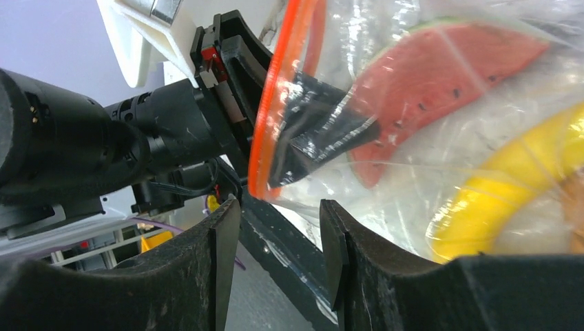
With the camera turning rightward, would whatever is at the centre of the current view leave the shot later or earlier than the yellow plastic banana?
Earlier

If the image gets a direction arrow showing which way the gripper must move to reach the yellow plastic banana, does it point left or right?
Right

